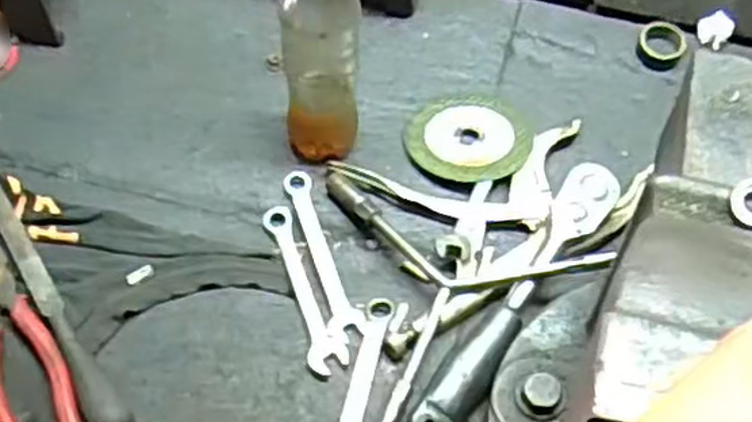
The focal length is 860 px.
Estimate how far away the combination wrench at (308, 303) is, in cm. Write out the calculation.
Edges: (265, 212), (332, 373)
Real size parallel to the image plane ≈ 12.4 cm
Size in the image = √((332 - 265)² + (373 - 212)²) = 174 px
Depth = focal length × real size / size in the image = 860 × 12.4 / 174 = 61.3 cm
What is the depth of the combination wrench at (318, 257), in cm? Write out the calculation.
Edges: (287, 174), (349, 339)
Real size parallel to the image plane ≈ 12.8 cm
Size in the image = √((349 - 287)² + (339 - 174)²) = 176 px
Depth = focal length × real size / size in the image = 860 × 12.8 / 176 = 62.5 cm
